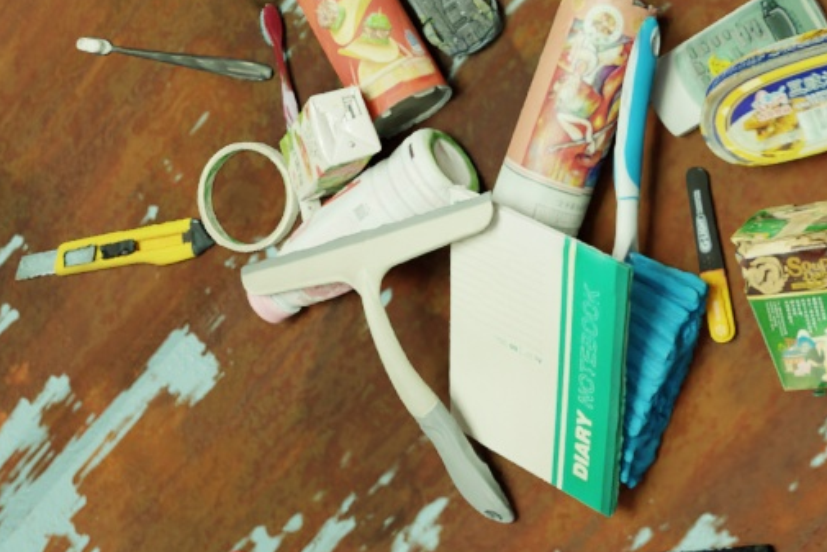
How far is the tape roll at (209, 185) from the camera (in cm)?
118.1
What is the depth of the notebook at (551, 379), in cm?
102.8
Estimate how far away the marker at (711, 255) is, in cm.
105.0
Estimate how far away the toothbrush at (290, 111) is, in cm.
116.9
